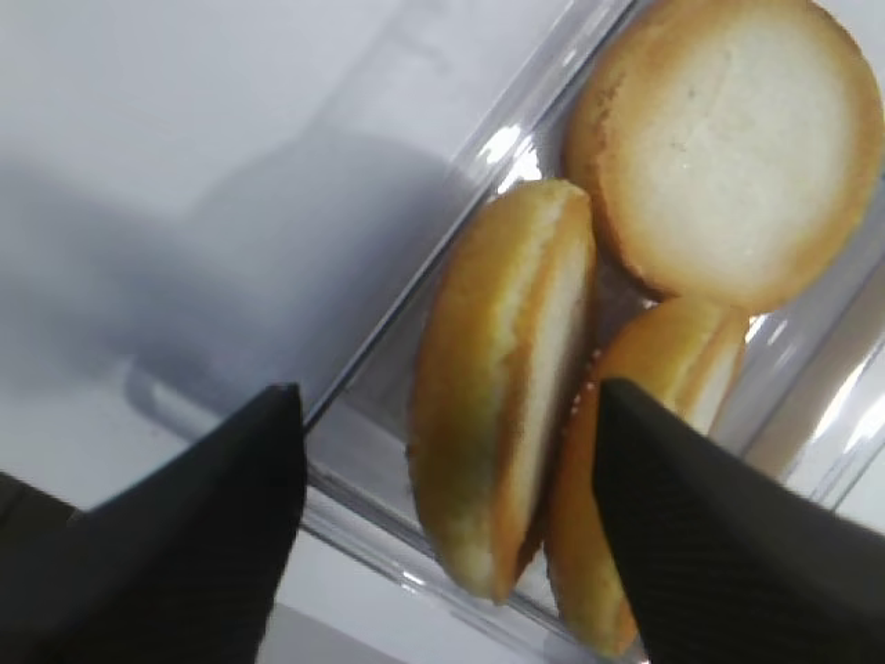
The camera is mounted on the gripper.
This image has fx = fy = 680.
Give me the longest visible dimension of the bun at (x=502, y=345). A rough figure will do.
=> about 8 cm
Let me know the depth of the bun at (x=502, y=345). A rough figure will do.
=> about 12 cm
